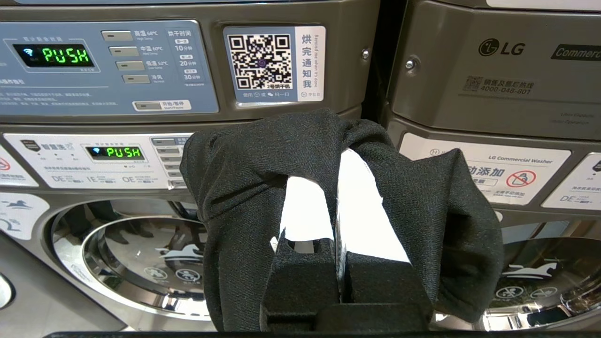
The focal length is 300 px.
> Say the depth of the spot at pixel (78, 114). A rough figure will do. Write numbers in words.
Thirty-five centimetres.
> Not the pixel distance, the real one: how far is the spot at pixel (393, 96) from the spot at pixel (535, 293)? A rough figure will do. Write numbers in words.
Sixty-four centimetres.
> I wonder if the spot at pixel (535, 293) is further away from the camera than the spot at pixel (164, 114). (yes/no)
Yes.
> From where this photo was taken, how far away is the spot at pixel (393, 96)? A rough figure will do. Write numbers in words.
Thirty-seven centimetres.
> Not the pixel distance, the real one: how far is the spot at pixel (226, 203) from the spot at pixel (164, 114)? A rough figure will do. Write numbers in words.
Twenty-seven centimetres.
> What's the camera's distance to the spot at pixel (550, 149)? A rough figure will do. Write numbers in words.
Thirty-six centimetres.
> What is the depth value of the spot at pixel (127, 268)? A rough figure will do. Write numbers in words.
Sixty-nine centimetres.
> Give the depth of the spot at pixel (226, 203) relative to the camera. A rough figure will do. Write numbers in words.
Fourteen centimetres.
